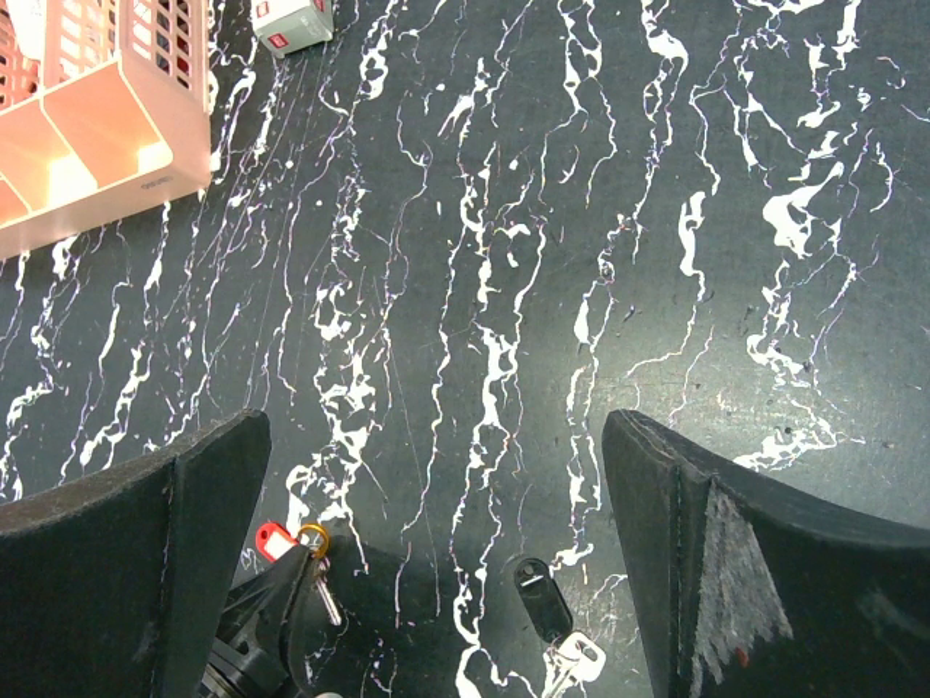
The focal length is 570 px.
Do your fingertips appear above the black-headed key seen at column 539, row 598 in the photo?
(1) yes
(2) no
(1)
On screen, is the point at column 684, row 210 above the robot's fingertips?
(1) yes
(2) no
(1)
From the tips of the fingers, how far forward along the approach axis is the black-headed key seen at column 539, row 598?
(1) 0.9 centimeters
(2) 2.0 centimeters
(2)
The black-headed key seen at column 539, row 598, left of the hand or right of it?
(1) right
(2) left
(1)
